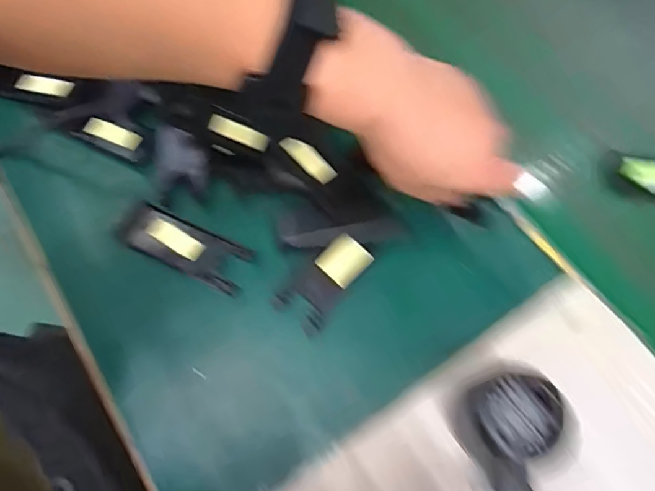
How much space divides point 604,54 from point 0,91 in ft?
2.394

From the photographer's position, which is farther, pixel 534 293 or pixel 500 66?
pixel 500 66

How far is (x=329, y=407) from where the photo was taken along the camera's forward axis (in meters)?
0.347

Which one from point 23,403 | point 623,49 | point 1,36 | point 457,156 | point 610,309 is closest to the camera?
point 1,36

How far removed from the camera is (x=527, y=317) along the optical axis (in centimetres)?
37.2

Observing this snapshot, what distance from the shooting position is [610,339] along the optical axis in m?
0.376

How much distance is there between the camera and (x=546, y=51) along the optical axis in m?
0.686

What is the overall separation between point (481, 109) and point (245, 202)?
185mm

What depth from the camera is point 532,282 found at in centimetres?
39.0

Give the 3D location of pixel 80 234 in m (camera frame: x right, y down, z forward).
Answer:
(-0.198, -0.008, 0.368)

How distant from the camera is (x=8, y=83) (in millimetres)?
385

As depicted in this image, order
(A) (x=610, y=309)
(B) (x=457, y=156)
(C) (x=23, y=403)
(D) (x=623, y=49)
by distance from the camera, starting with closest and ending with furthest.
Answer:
1. (B) (x=457, y=156)
2. (C) (x=23, y=403)
3. (A) (x=610, y=309)
4. (D) (x=623, y=49)

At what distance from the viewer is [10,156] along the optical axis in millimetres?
377

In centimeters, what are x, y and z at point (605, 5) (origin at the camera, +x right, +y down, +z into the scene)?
(35.2, -30.8, 63.8)

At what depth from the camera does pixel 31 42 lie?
0.610ft

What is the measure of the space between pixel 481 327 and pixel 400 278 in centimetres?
7.0

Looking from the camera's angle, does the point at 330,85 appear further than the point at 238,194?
No

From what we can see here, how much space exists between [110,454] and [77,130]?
0.853 feet

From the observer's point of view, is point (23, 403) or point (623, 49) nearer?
point (23, 403)

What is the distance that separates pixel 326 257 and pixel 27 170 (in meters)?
0.259

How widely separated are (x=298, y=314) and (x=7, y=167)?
27.3 centimetres

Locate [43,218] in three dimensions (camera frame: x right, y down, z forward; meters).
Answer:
(-0.232, -0.022, 0.370)

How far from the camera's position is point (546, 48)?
0.683 metres
